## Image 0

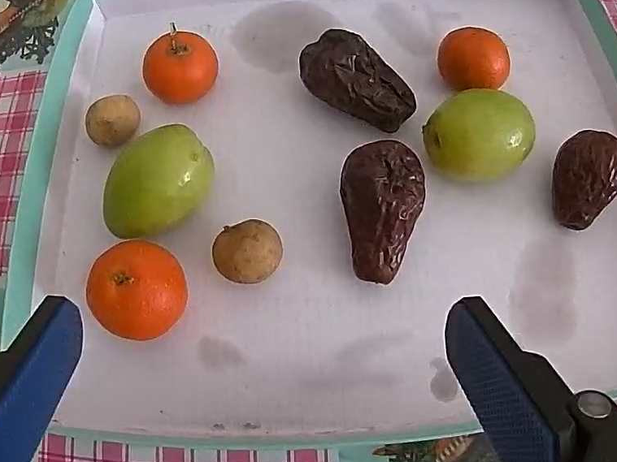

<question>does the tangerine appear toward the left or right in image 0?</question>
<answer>left</answer>
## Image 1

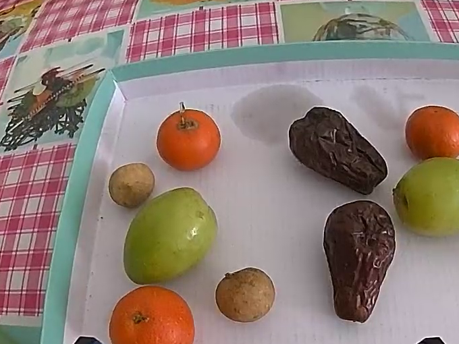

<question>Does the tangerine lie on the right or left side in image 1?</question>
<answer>left</answer>
